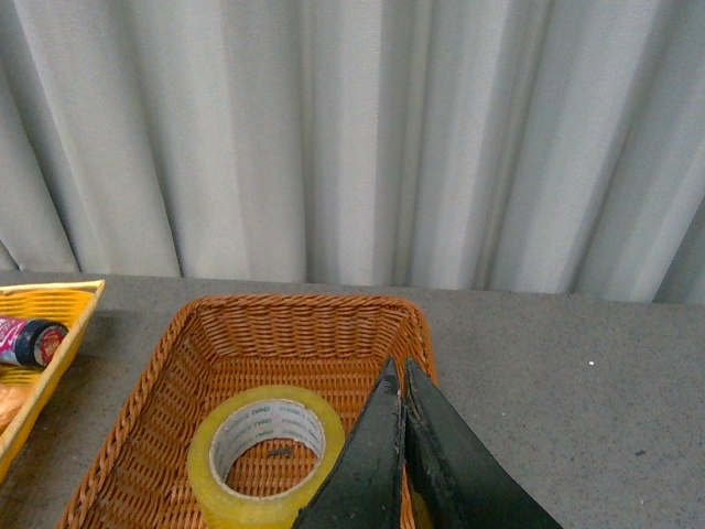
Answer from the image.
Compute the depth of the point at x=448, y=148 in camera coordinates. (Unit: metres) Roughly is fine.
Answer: 0.51 m
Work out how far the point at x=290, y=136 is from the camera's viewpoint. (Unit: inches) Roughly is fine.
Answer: 19 in
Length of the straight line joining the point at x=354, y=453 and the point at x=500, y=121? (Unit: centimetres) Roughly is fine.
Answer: 48 cm
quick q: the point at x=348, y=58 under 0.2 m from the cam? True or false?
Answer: False
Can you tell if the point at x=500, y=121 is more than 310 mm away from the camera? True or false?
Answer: True
